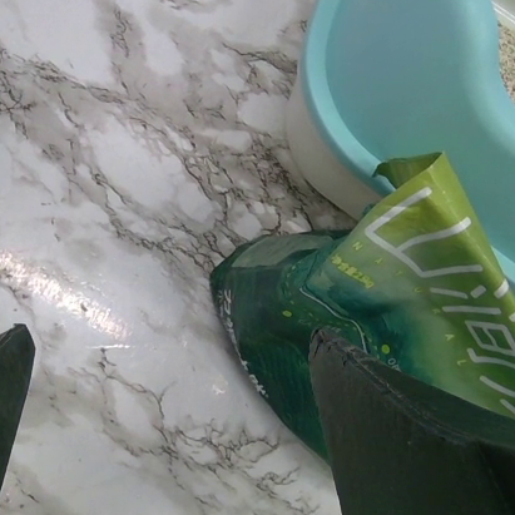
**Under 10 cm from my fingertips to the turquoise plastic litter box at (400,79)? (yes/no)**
No

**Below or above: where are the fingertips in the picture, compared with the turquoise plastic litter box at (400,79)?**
Below

